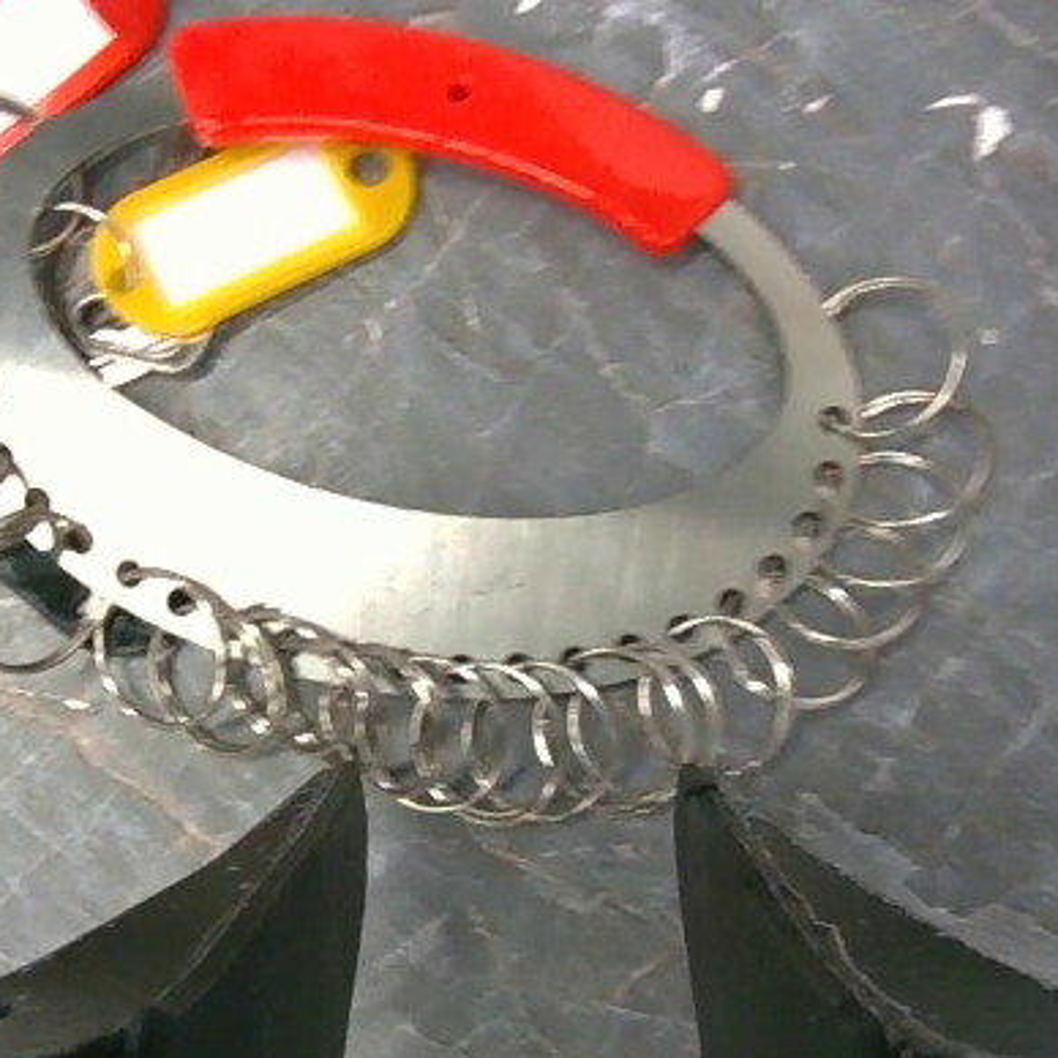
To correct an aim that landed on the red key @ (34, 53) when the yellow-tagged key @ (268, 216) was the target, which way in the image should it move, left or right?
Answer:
Right
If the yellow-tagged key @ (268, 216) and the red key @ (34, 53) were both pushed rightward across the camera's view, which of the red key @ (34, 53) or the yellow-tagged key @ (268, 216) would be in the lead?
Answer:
The yellow-tagged key
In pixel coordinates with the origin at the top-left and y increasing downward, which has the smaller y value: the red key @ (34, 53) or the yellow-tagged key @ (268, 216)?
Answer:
The red key
